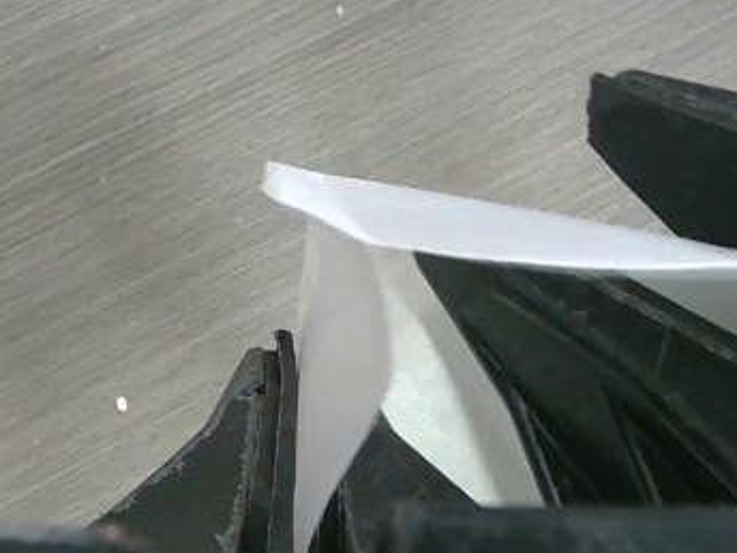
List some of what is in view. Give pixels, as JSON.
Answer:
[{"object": "white paper coffee filter", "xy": [440, 228]}]

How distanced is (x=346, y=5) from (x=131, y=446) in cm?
19.1

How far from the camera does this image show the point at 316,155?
36.4 cm

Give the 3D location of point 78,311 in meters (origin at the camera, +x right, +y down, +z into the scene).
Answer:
(-0.109, 0.013, 0.340)

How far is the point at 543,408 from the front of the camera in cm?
12.8

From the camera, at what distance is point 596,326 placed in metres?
0.114

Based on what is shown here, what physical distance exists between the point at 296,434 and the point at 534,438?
0.040m

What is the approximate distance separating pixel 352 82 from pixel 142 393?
0.146 m

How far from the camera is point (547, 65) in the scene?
0.390 m

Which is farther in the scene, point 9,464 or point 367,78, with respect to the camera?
point 367,78

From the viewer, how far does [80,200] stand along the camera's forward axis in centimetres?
33.9

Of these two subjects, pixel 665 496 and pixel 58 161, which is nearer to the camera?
pixel 665 496

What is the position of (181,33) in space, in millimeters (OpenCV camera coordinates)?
(-72, -93, 347)

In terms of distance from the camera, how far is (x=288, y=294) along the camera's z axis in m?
0.362

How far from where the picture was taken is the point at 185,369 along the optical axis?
352 millimetres

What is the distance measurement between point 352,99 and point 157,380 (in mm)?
133

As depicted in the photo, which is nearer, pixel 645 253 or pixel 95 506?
pixel 645 253

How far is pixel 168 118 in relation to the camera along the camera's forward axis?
34.7 centimetres
